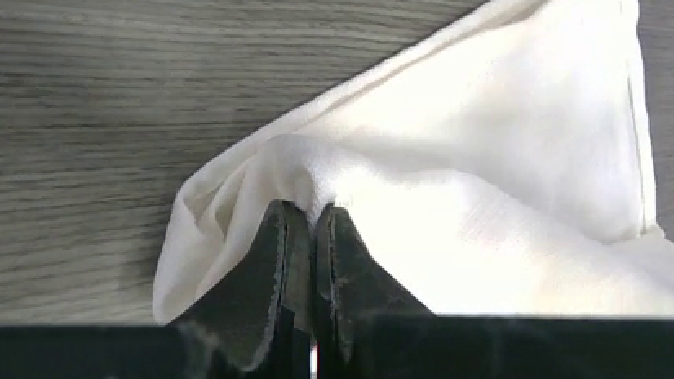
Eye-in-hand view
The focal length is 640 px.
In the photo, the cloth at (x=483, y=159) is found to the right of the gripper.
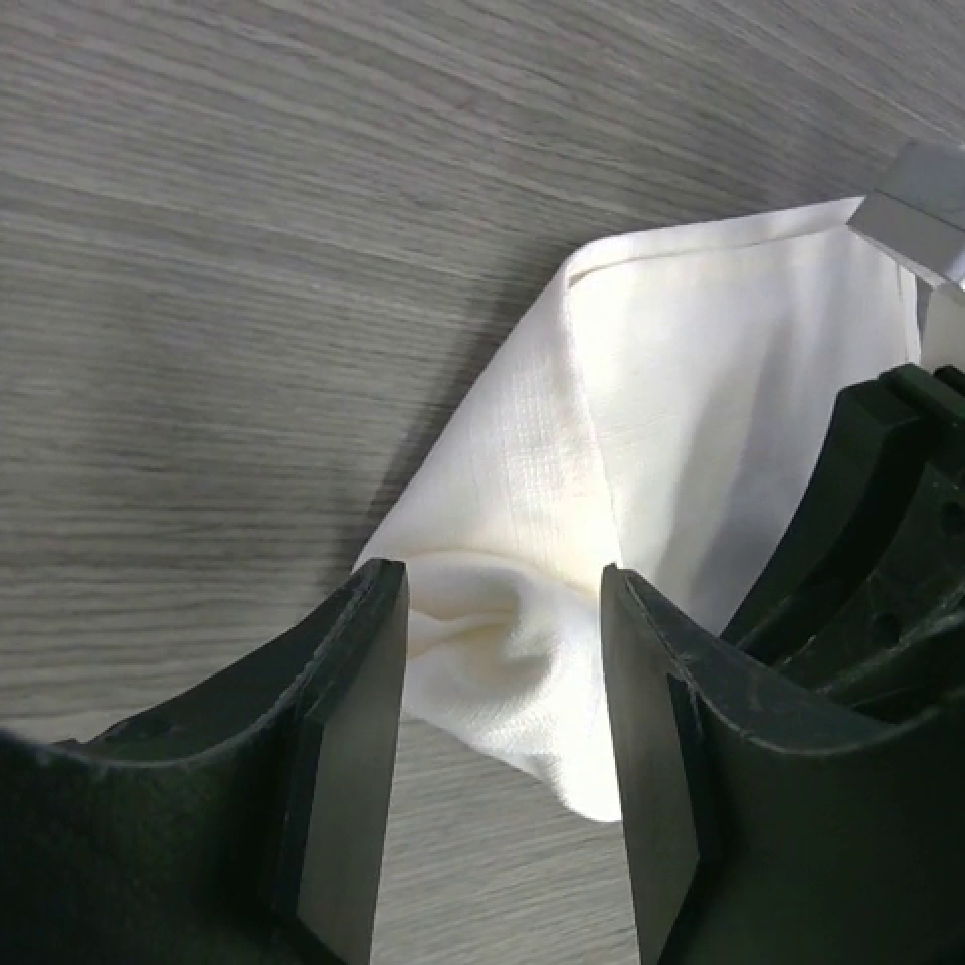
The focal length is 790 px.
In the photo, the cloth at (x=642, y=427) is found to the right of the gripper.
